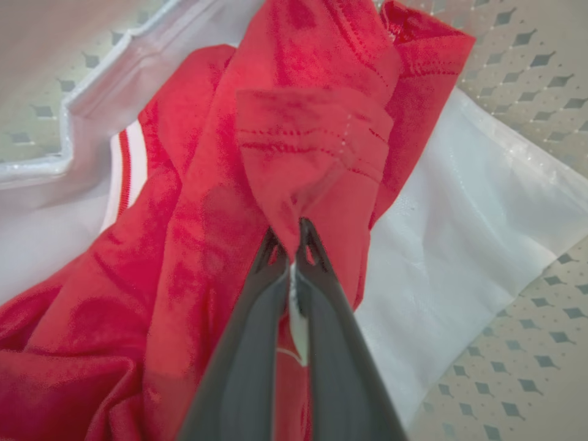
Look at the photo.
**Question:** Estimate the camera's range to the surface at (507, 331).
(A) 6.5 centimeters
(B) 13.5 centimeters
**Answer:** (B) 13.5 centimeters

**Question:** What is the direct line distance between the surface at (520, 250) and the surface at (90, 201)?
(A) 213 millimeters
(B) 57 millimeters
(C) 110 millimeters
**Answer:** (A) 213 millimeters

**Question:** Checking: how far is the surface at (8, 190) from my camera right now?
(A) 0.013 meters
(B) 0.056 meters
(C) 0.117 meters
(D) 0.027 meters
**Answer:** (C) 0.117 meters

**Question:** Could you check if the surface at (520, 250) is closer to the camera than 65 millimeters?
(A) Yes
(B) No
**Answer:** (B) No

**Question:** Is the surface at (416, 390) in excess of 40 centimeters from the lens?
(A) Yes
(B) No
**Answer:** (B) No

